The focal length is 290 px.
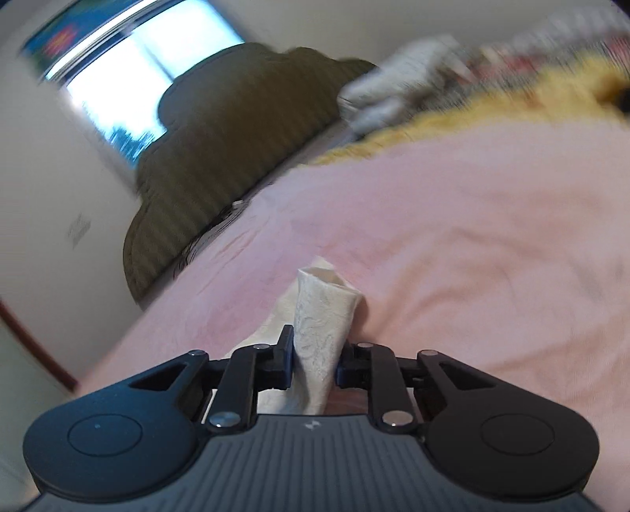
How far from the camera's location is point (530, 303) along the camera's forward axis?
0.121m

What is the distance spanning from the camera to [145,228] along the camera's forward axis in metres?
1.324

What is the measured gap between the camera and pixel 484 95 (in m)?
0.415

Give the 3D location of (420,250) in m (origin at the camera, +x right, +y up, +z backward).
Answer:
(0.081, 0.011, -0.211)

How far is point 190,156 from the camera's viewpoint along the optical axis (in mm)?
1352

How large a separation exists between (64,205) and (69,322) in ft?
2.170

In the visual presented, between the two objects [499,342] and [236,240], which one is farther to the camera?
[236,240]

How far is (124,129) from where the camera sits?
1.247 meters

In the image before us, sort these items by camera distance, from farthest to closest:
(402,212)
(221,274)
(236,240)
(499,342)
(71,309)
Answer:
(71,309), (236,240), (221,274), (402,212), (499,342)

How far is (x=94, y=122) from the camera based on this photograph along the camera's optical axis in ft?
3.791

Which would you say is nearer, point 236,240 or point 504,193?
point 504,193

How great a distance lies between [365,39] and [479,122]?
1.970 meters

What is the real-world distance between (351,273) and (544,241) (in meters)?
0.158

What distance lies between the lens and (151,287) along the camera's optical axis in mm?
1400

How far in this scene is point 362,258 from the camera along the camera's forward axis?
25.7cm

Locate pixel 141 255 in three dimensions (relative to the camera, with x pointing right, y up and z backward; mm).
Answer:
(-893, 55, -1337)

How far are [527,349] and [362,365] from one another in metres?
0.086

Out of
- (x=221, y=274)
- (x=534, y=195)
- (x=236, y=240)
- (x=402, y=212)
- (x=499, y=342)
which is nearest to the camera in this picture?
(x=499, y=342)

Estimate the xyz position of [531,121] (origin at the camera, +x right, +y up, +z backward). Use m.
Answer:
(0.271, 0.180, -0.257)

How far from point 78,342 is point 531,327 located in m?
1.923

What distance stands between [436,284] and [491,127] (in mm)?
277

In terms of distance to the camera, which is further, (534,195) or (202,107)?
(202,107)

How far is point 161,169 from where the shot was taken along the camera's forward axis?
130.5 cm
